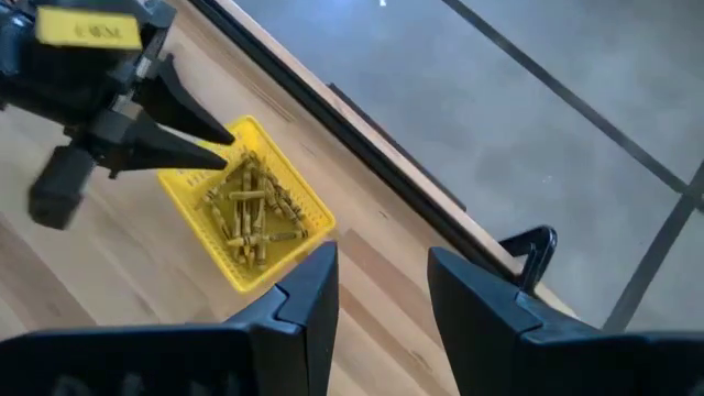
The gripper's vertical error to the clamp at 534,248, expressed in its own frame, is 14 cm down.
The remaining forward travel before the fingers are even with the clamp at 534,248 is 27 cm.
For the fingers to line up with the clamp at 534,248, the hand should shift 19 cm to the right.
